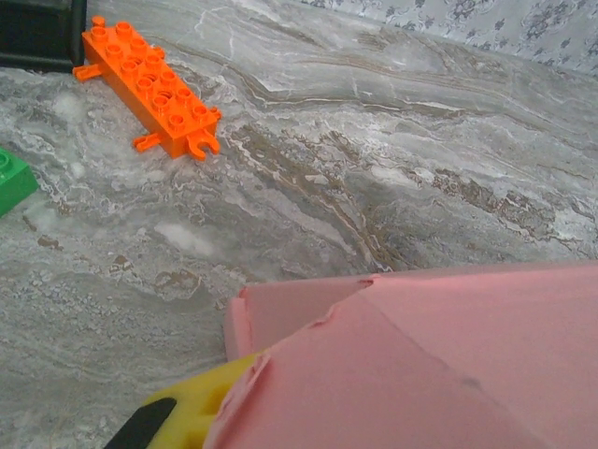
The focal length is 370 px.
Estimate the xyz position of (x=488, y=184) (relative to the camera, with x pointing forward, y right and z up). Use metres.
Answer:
(0.306, 0.155, 0.034)

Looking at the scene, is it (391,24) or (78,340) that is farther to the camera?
(391,24)

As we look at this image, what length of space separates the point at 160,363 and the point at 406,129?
0.831ft

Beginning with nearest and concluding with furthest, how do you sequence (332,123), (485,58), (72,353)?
(72,353), (332,123), (485,58)

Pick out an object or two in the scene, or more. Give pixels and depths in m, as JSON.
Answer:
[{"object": "orange brick", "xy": [150, 90], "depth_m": 0.216}, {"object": "green brick", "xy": [12, 182], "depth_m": 0.171}]

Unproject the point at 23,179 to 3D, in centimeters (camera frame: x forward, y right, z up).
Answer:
(17.6, -13.6, 2.2)

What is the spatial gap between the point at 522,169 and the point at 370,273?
0.682 ft

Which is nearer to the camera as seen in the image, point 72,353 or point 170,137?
point 72,353

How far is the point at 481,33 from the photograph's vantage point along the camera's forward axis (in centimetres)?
45.2

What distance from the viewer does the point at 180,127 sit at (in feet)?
0.685

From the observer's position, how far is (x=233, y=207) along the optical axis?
0.220 m

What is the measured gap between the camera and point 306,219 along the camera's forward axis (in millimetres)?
232

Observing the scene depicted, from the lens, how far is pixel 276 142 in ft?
0.838

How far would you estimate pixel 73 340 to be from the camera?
0.161 meters

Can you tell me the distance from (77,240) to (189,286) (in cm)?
6.0

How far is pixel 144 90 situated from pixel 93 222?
0.272 ft

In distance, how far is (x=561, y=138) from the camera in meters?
0.384

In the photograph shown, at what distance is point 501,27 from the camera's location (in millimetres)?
447
